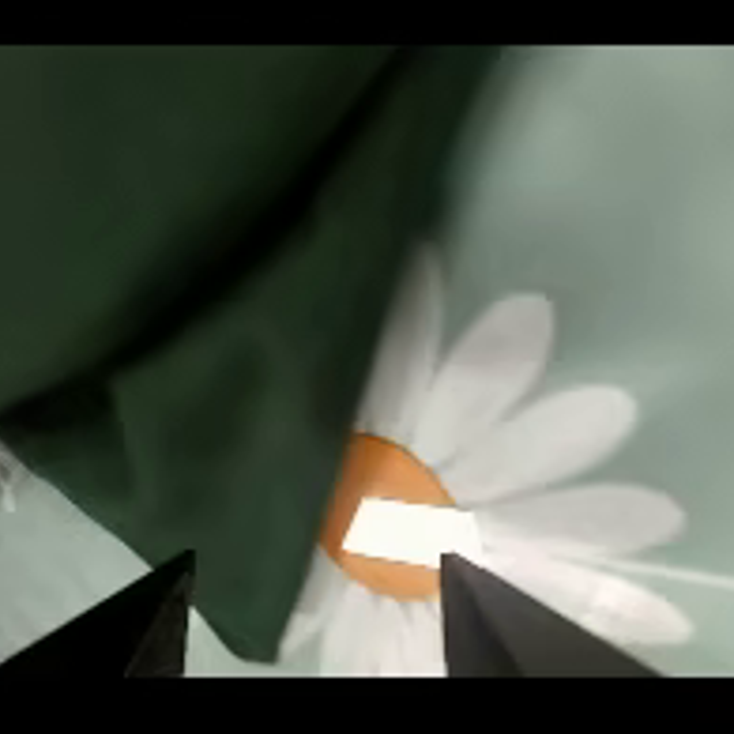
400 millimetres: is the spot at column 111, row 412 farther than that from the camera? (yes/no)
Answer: No.
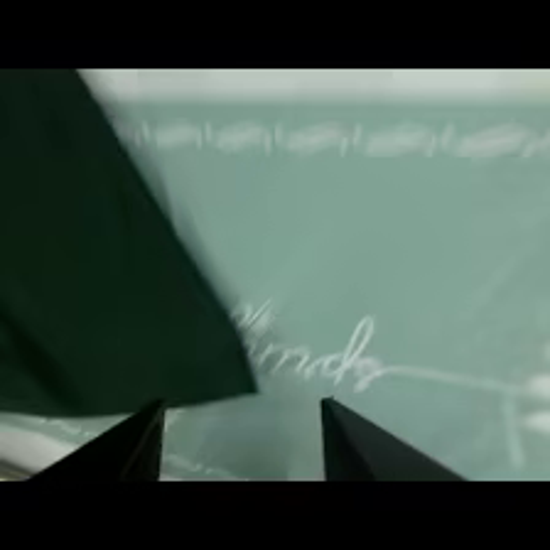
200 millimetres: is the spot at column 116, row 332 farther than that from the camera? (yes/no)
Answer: Yes.
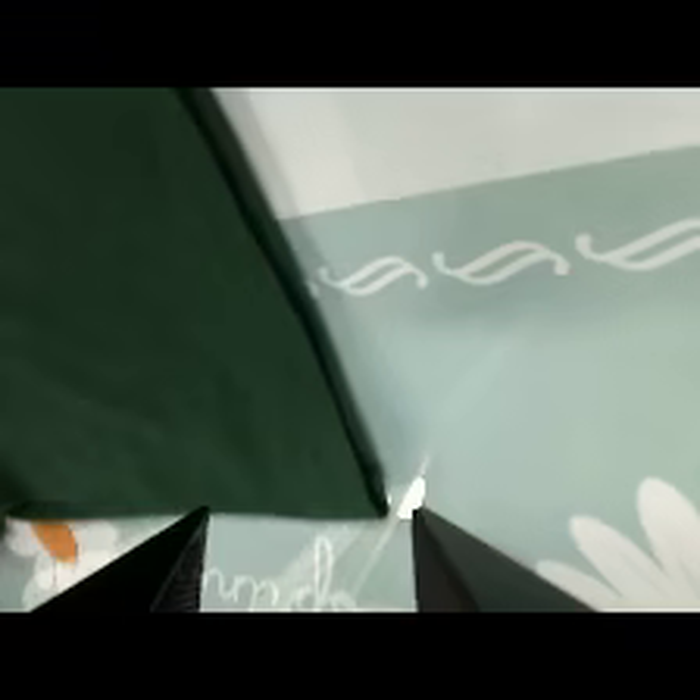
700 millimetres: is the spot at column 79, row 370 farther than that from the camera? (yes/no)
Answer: No.
